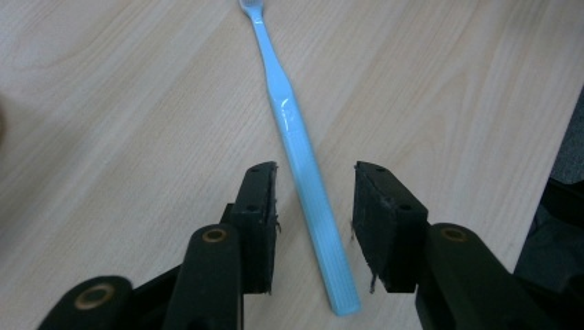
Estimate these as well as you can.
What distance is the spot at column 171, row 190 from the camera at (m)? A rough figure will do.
0.14
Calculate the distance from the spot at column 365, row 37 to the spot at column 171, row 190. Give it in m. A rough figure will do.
0.13
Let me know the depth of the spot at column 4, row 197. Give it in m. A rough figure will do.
0.14
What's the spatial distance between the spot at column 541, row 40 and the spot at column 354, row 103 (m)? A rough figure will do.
0.12
